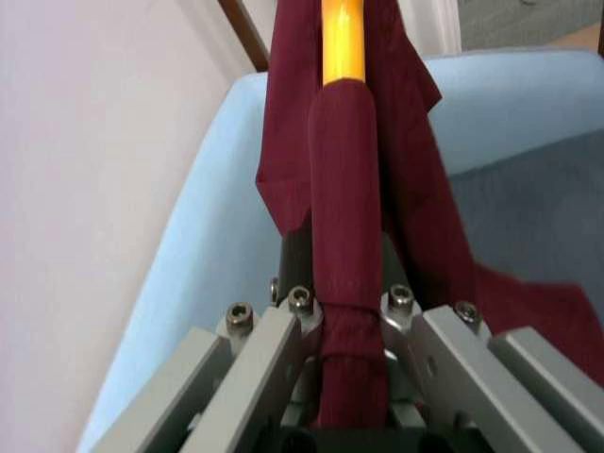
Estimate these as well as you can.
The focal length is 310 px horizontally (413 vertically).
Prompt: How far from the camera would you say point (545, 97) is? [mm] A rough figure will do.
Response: 560

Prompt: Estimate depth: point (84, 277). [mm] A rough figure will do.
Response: 468

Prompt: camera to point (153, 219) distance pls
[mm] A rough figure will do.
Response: 580

